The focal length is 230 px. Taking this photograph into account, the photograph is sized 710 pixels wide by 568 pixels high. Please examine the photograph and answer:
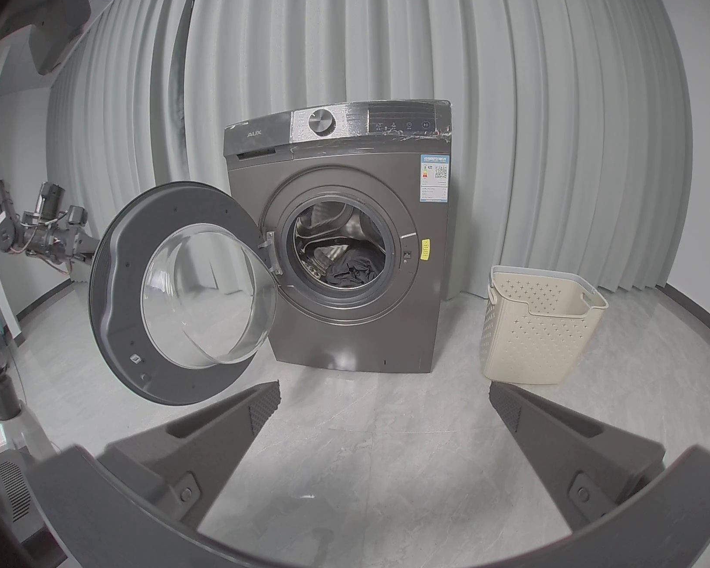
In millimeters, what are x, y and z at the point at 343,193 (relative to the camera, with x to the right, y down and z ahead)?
(-32, -223, 531)

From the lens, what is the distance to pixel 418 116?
1.336ft

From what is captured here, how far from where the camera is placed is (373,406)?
27.00 inches

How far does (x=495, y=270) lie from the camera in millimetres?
741

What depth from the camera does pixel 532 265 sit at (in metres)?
1.03

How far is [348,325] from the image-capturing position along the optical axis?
2.330ft

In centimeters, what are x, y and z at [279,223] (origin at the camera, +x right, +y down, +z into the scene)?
(-21.3, -16.6, 60.2)

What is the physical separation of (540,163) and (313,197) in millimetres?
1079

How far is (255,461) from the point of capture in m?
0.53

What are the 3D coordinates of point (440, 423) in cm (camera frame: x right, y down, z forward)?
(25.0, 43.1, 59.7)

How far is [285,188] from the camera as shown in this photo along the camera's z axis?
0.55m

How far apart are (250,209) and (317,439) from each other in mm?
691

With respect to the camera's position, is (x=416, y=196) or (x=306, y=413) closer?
(x=416, y=196)

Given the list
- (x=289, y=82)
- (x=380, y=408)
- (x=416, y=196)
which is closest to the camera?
(x=416, y=196)

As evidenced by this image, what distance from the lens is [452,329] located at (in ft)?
3.19

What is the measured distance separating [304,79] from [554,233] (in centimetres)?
152.9

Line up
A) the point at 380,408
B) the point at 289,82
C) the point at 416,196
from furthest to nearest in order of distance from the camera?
the point at 289,82, the point at 380,408, the point at 416,196

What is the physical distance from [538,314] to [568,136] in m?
0.98

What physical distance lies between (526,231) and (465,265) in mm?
384

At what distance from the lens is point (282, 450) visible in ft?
1.86

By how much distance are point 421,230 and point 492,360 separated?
1.683 ft

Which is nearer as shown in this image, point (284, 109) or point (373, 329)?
point (373, 329)

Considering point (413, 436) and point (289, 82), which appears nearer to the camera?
point (413, 436)
